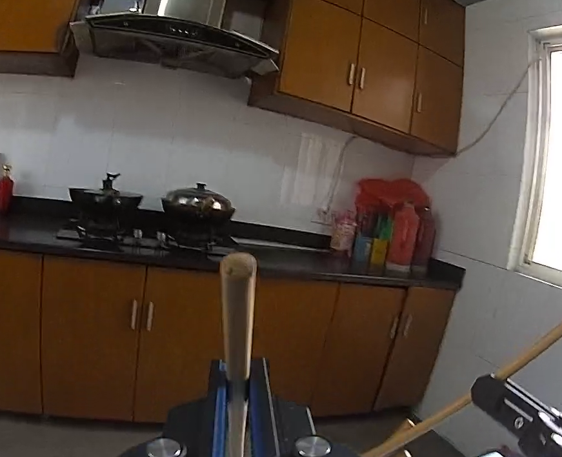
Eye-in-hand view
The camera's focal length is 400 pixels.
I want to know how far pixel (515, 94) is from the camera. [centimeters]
171.8 cm.

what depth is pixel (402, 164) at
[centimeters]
241.1 cm.

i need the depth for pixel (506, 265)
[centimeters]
169.8 cm.

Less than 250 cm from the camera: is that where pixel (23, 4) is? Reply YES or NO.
YES.

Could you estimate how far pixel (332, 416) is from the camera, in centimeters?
185.7 cm.

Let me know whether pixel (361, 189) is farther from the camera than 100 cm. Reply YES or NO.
YES.

